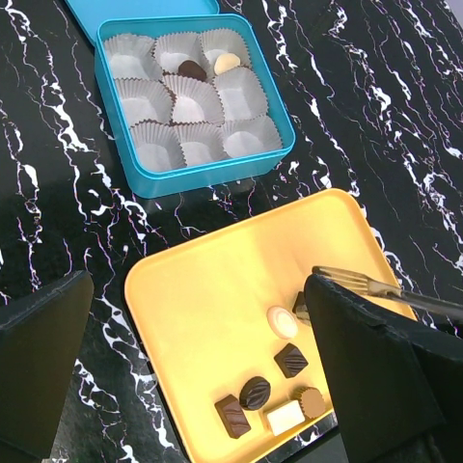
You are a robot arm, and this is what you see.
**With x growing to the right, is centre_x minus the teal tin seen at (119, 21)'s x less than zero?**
no

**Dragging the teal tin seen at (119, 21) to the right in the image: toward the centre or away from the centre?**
toward the centre

